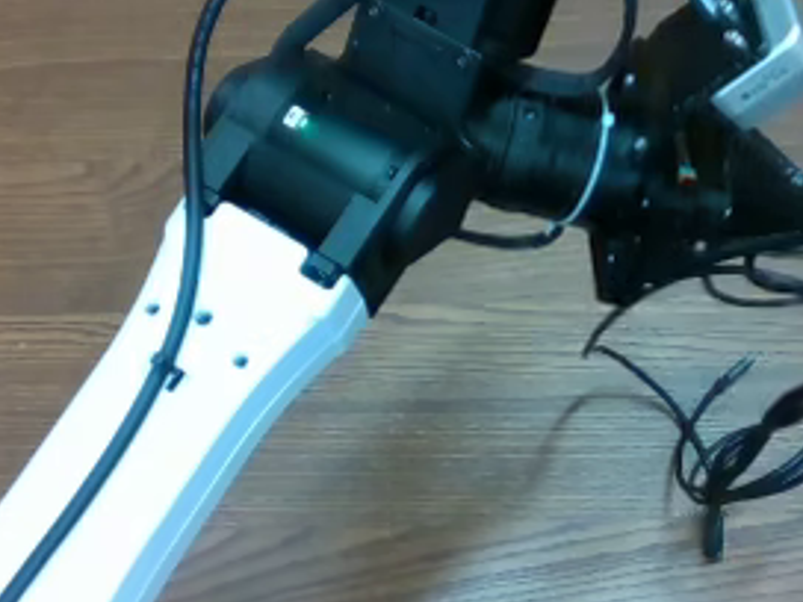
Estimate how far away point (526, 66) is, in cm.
52.6
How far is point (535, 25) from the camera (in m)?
0.490
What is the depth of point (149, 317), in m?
0.429
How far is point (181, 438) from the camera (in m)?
0.418
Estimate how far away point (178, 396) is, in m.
0.420
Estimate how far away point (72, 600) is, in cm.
40.7
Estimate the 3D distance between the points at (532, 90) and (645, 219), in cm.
6.9
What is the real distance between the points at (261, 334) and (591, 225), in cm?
16.9
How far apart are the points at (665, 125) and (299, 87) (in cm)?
15.2
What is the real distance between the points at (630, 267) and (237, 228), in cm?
16.3
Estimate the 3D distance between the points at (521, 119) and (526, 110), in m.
0.004
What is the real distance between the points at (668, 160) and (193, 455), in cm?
20.9
